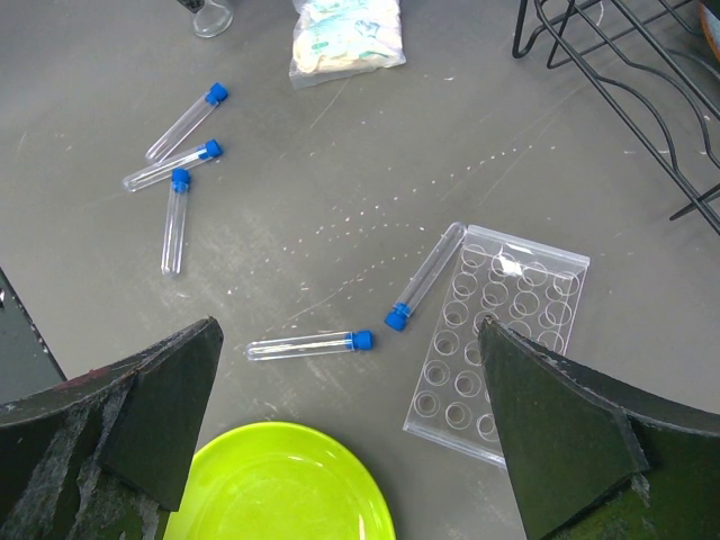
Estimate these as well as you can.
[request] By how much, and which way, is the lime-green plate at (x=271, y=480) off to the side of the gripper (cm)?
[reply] left by 5.3 centimeters
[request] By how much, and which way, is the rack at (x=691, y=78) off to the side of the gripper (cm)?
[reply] right by 24.8 centimeters
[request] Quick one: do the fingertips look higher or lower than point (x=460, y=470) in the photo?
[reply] higher
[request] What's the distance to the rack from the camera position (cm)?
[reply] 32.1 centimeters
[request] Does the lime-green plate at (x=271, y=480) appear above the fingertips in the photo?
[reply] no
